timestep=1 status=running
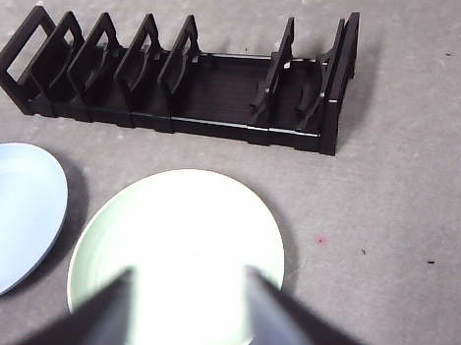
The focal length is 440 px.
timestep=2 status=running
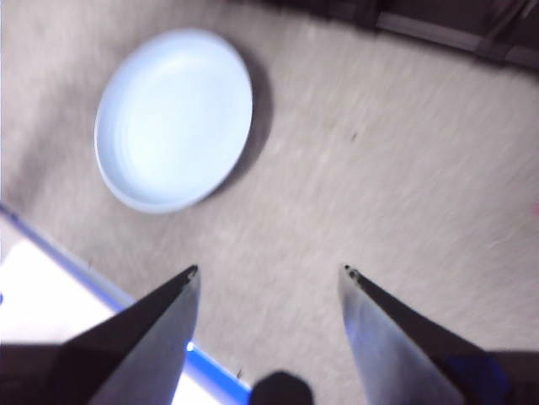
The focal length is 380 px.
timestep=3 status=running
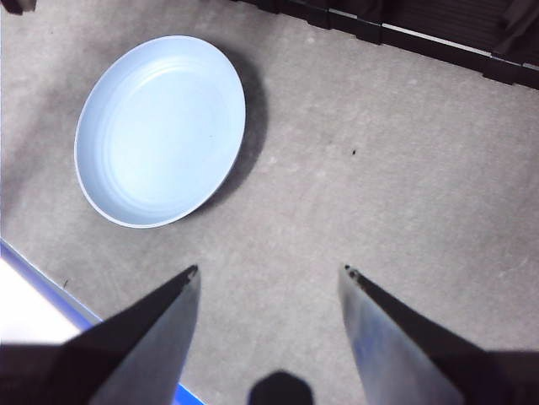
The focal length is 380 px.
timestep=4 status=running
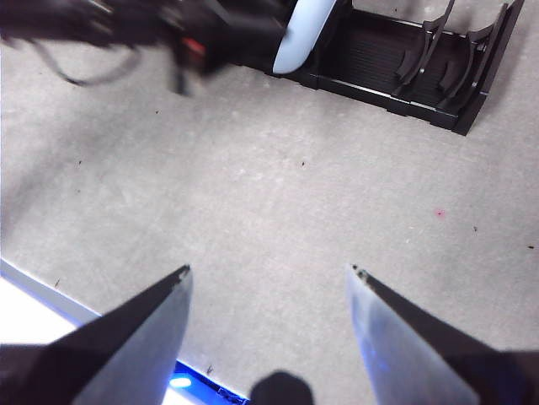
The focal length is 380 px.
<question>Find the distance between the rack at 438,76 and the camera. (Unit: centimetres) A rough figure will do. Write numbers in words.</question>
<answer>Forty-five centimetres.</answer>
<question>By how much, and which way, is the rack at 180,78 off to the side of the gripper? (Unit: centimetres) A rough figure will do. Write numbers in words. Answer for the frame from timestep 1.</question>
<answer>Left by two centimetres.</answer>
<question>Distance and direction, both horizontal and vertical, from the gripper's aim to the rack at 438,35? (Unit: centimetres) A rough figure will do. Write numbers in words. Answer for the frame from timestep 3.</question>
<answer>Right by thirteen centimetres, up by nine centimetres.</answer>
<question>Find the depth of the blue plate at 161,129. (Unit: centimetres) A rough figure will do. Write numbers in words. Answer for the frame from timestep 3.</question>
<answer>Forty-one centimetres.</answer>
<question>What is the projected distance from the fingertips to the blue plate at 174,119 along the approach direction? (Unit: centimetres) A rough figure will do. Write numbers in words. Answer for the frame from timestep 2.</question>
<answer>Thirty-two centimetres.</answer>
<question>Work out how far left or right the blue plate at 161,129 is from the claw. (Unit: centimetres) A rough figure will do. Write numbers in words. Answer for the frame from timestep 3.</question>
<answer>Left by twelve centimetres.</answer>
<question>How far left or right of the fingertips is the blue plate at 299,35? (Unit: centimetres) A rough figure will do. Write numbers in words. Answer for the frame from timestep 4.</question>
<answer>Right by two centimetres.</answer>
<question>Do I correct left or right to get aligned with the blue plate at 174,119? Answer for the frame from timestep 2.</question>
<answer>Left.</answer>
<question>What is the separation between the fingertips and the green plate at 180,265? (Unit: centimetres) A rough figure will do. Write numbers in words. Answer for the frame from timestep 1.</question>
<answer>Thirty centimetres.</answer>
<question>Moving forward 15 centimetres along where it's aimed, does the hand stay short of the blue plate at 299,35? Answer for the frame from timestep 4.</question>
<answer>Yes.</answer>
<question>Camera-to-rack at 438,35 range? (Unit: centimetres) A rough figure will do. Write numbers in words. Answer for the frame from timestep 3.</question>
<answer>Thirty-one centimetres.</answer>
